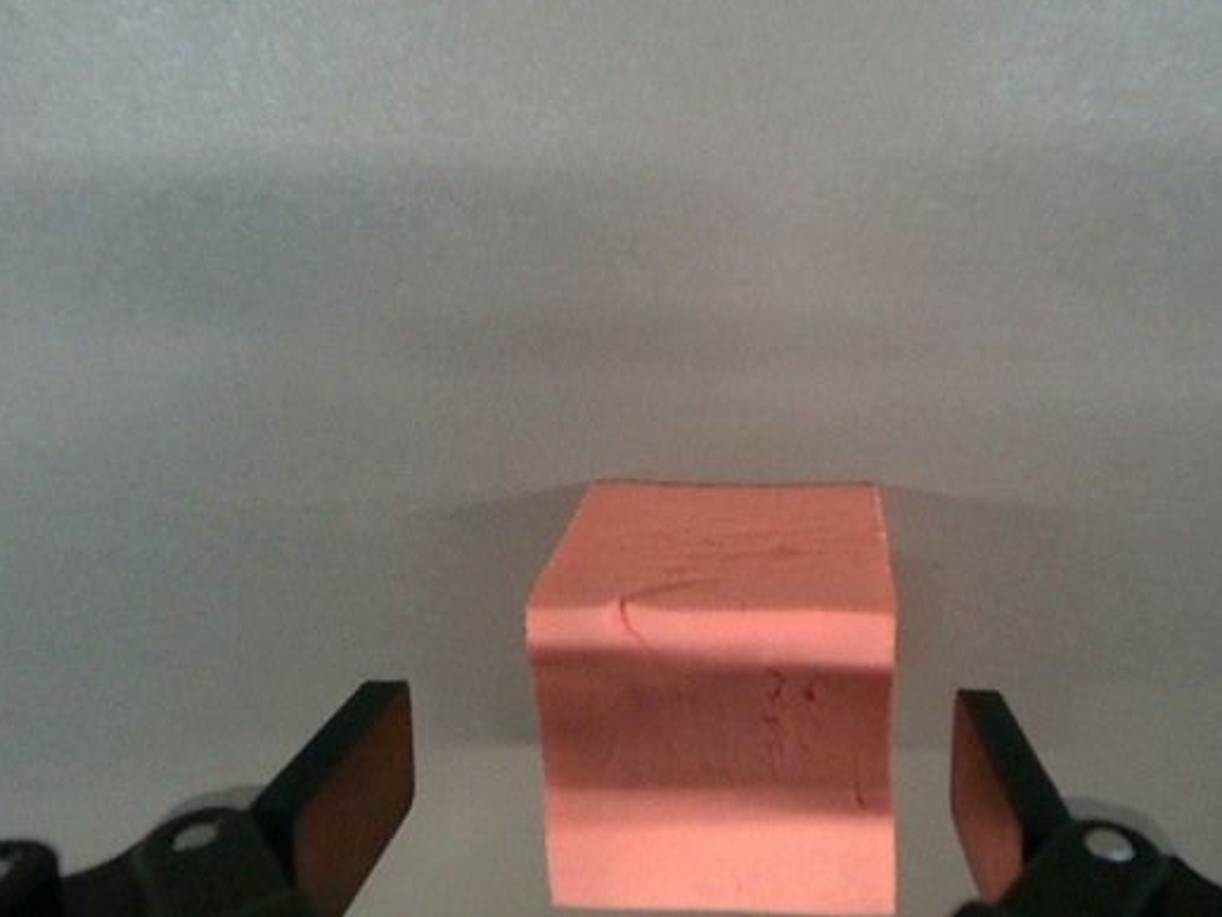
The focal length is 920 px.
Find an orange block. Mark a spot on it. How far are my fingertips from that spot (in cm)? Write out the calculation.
Where the fingertips would meet: at (683, 741), depth ≈ 16.4 cm
Orange block: at (714, 728), depth ≈ 14.8 cm
Forward = object depth - fingertip depth = 14.8 - 16.4 = -1.6 cm
Right of the fingertips ≈ 0.6 cm
Down from the fingertips ≈ -0.8 cm
Distance = √(forward² + right² + down²) = √((-1.6)² + 0.6² + (-0.8)²) = 1.9 cm
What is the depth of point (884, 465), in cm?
19.5
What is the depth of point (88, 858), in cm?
23.7
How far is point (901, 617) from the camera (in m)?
0.20
